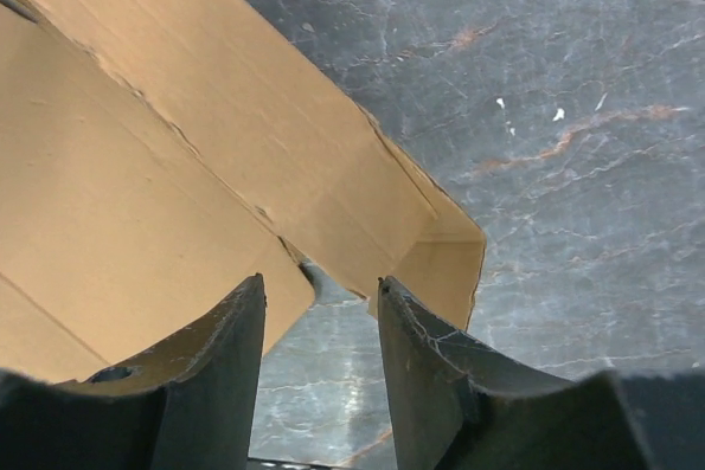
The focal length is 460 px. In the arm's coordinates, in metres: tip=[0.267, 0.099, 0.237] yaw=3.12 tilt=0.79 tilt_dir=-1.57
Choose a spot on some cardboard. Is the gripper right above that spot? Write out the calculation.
Cardboard: at (151, 152)
Where the gripper would land: (327, 229)
Offset right in the picture ≈ -0.140 m
Offset up in the picture ≈ 0.062 m
Picture right, in the arm's axes = (cos(yaw), sin(yaw)) = (cos(3.12), sin(3.12)) = (-1.000, 0.022)
Picture up, in the arm's axes = (-sin(yaw), cos(yaw)) = (-0.022, -1.000)
Move = offset right · picture right + offset up · picture up = -0.140 · (-1.000, 0.022) + 0.062 · (-0.022, -1.000) = (0.139, -0.065) m
Goal = tip + move = (0.267, 0.099) + (0.139, -0.065) = (0.406, 0.034) m
Distance to move = √(0.139² + (-0.065)²) = 0.153 m
Lined up (within 0.02 m)? 0.153 ≥ 0.02, so no
